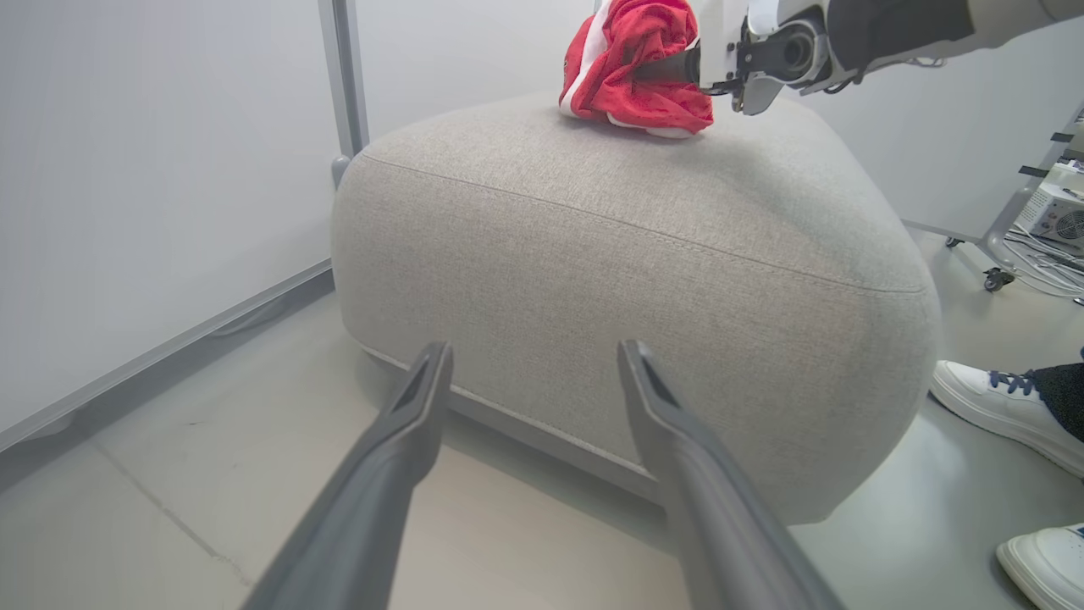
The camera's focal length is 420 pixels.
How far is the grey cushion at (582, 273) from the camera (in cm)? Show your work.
Real size ≈ 50.5 cm
Edge pixels: (334, 228), (933, 338)
Apparent size = √((933 − 334)² + (338 − 228)²) = 609 px
Depth = focal length × real size / apparent size = 420 × 50.5 / 609 = 34.8 cm
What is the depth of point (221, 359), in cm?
59.8
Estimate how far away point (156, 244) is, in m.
0.481
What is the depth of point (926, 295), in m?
0.269
